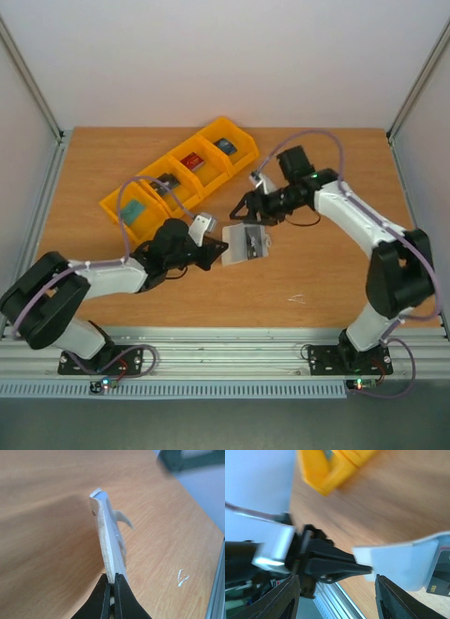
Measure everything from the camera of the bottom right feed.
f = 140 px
**How far forward is the exposed black credit card near (440, 580), measured from the fingertips along where the gripper points?**
The along-axis distance from the fingertips to the exposed black credit card near (440, 580) works out to 0.044 meters.

**how far left or right do the fingers have to go to be in line with the exposed black credit card near (440, 580)**
Centering the tool tip on the exposed black credit card near (440, 580) calls for a sideways translation of 0.115 meters right.

